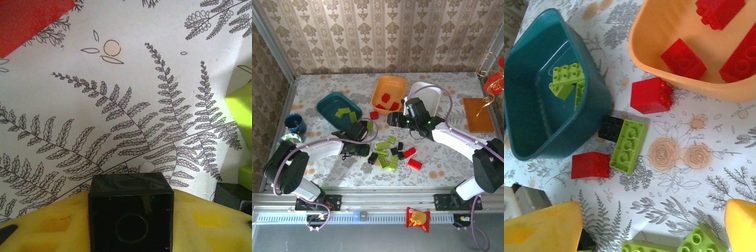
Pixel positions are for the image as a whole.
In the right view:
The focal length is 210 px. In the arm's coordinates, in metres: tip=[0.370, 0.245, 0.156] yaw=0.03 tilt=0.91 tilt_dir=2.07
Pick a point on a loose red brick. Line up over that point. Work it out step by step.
Loose red brick: pixel (651, 96)
Where the gripper would land: (724, 207)
Gap right in the image ≈ -0.058 m
Gap up in the image ≈ 0.122 m
Image right, in the arm's axes = (cos(yaw), sin(yaw)) = (cos(0.03), sin(0.03)) = (1.000, 0.030)
Image up, in the arm's axes = (-sin(yaw), cos(yaw)) = (-0.030, 1.000)
Move = gap right × image right + gap up × image up = -0.058 × (1.000, 0.030) + 0.122 × (-0.030, 1.000) = (-0.062, 0.120) m
New position = tip + move = (0.370, 0.245) + (-0.062, 0.120) = (0.308, 0.365) m
Length of the move = √((-0.062)² + 0.120²) = 0.135 m
Lined up before the move (within 0.02 m)? 0.135 ≥ 0.02, so no
